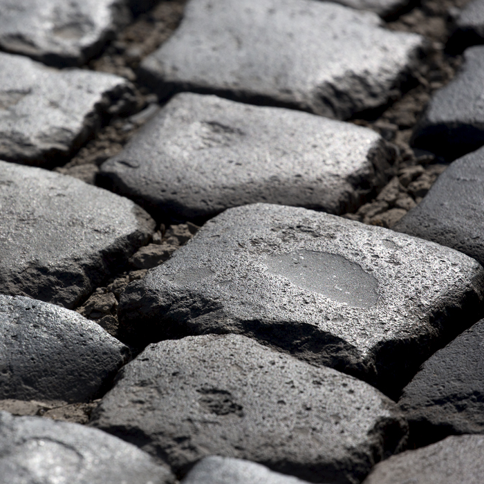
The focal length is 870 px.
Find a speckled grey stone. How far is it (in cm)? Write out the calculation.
Location: (246, 159)
Edges: (101, 167), (393, 157)
Apparent size = √((393 − 101)² + (167 − 157)²) = 292 px
True size ≈ 14.1 cm
Depth = focal length × true size / apparent size = 870 × 14.1 / 292 = 42.0 cm
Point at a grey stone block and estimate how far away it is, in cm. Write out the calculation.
Location: (249, 409)
Edges: (108, 393), (404, 434)
Apparent size = √((404 − 108)² + (434 − 393)²) = 299 px
True size ≈ 10.4 cm
Depth = focal length × true size / apparent size = 870 × 10.4 / 299 = 30.3 cm
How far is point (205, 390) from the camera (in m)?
0.308
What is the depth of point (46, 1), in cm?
53.2
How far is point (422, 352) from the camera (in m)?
0.332
